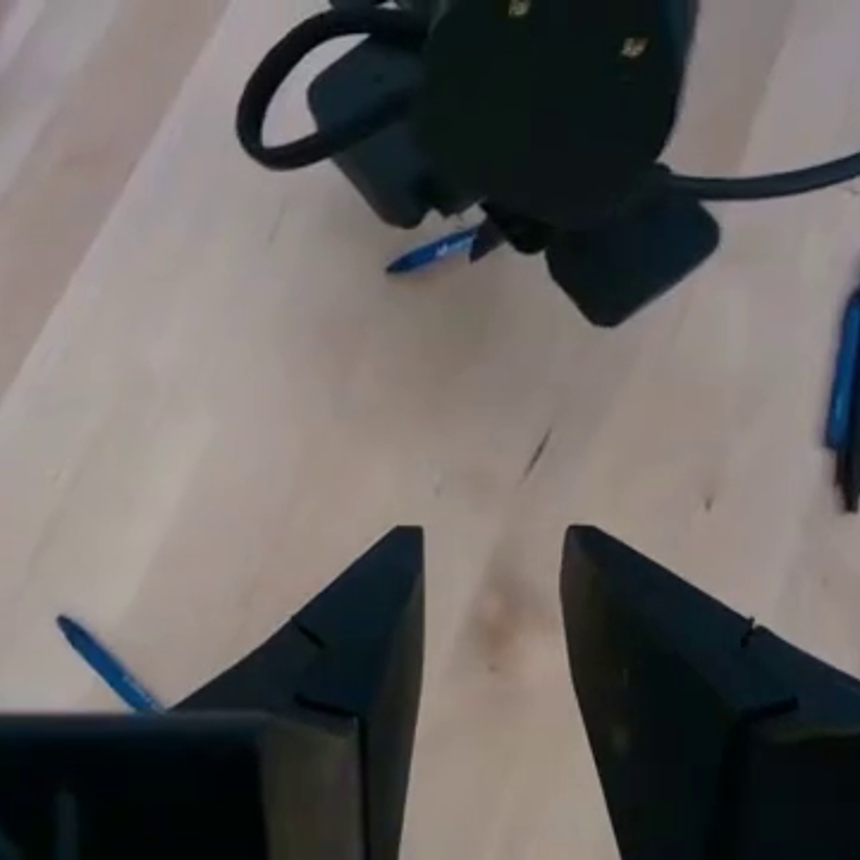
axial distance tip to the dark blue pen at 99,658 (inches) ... 7.4
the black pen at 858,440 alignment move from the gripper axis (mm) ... 212 right and 80 down
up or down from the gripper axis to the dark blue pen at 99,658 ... down
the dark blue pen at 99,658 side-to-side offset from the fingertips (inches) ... 6.0 left
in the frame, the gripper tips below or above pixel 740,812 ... above
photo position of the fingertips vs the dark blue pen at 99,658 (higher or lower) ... higher
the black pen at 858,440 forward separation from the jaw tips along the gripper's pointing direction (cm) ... 27.3
